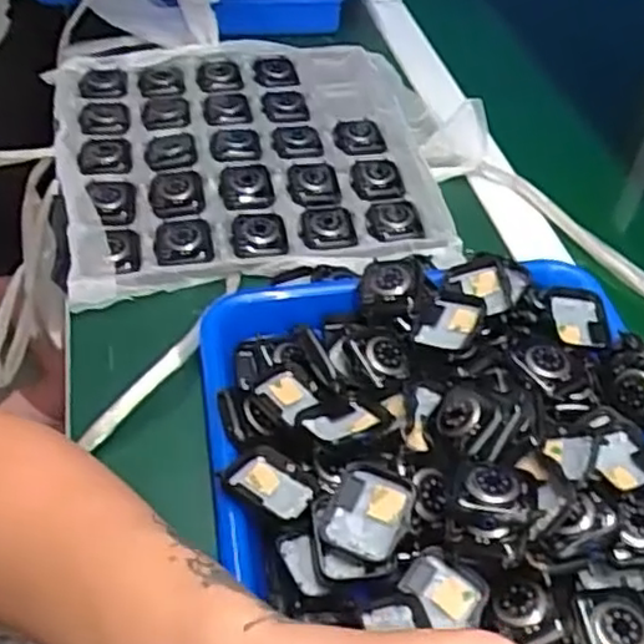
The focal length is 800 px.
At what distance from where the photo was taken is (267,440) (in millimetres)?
409

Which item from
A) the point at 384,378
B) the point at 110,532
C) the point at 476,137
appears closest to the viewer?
the point at 110,532

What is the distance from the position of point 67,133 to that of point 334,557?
16.31 inches

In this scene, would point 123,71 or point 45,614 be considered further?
point 123,71

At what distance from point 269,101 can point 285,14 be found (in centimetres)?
13.9

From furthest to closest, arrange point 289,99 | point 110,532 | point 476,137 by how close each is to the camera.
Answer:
1. point 289,99
2. point 476,137
3. point 110,532

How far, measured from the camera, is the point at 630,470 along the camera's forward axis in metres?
0.407

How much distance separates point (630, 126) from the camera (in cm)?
102.5

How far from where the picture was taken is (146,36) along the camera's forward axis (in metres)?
0.734

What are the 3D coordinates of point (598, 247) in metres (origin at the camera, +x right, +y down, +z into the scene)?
(0.200, -0.054, 0.563)

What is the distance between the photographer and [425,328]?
0.462 meters

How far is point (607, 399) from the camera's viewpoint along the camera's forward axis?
434 millimetres

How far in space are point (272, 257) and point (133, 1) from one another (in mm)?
320

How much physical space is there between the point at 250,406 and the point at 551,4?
0.754 m

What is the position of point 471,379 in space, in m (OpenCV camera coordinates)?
(0.083, 0.032, 0.436)

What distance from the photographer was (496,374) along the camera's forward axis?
1.503ft

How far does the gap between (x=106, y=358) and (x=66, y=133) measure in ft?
0.717

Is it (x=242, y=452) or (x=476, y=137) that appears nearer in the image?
(x=242, y=452)

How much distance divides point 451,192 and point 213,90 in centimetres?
23.0

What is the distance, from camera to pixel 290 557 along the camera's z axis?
1.219 ft

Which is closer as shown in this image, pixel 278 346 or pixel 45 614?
pixel 45 614

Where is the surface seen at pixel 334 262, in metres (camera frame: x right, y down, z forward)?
(0.009, -0.040, 0.529)

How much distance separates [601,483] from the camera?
1.252 feet
